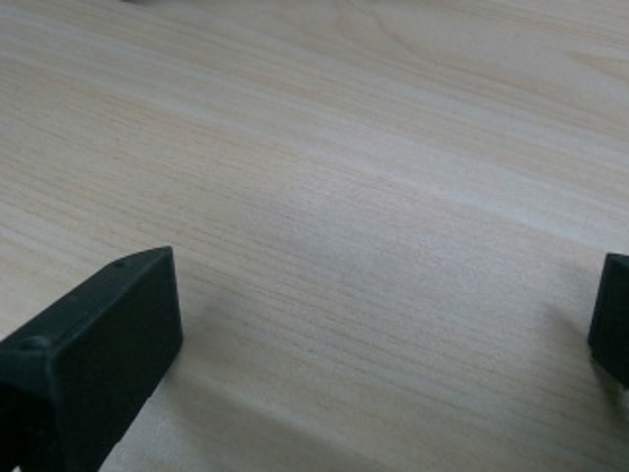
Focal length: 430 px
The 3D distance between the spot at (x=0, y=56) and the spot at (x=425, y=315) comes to 22.1 cm.
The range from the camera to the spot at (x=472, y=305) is 13.5 cm.
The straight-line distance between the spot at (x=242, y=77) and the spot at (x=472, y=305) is 13.4 cm.
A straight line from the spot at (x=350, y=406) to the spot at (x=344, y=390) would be 0.5 cm long.
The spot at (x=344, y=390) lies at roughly 12.6 cm from the camera.
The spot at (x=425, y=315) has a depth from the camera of 13.4 cm.
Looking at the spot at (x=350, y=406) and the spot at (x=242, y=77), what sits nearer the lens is the spot at (x=350, y=406).
